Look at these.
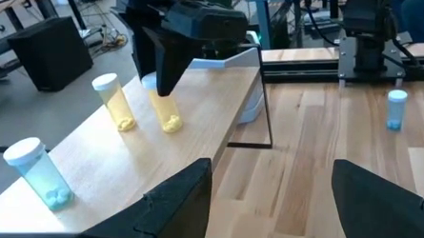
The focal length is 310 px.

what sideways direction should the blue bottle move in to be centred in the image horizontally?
right
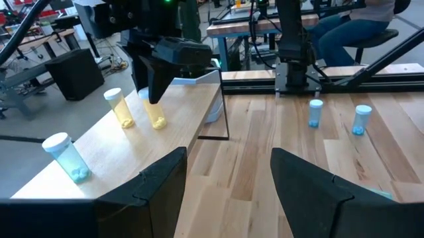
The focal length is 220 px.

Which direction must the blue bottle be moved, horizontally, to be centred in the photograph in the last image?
right
